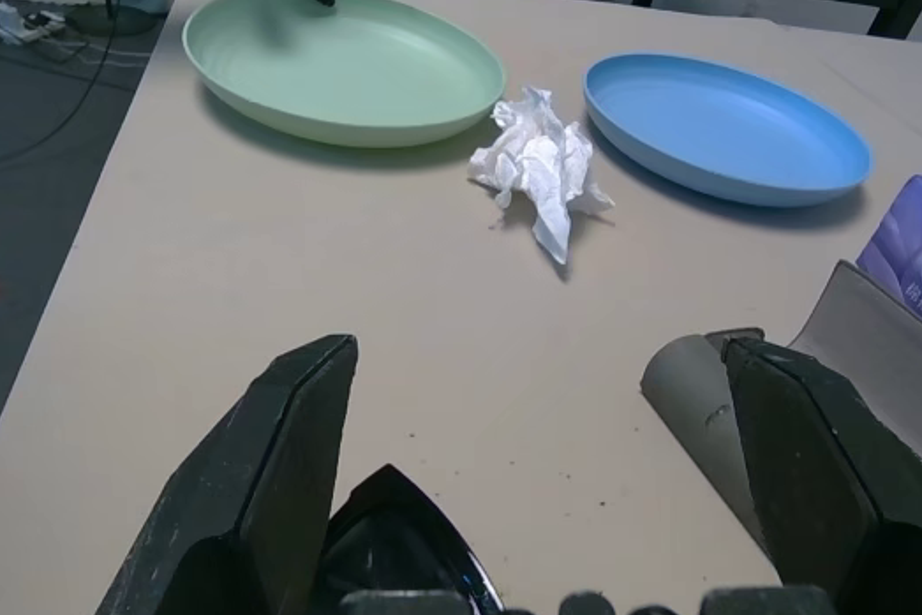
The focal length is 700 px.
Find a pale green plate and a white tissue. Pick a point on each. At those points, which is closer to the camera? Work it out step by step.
Pale green plate: pixel (371, 71), depth ≈ 44.5 cm
White tissue: pixel (538, 157), depth ≈ 34.5 cm
Comparison: 34.5 < 44.5
Closer: white tissue
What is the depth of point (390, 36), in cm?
49.5
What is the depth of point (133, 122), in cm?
34.5
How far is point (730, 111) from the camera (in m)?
0.491
